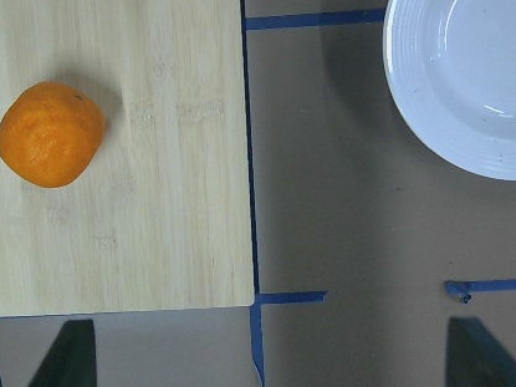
Operator: Looking at the orange, how wide is it? A rough figure will do. Say it as you would aloud.
Robot: three inches
Operator: Report the depth value at the orange. A rough figure will do. Say it as you would aloud.
Robot: sixteen inches
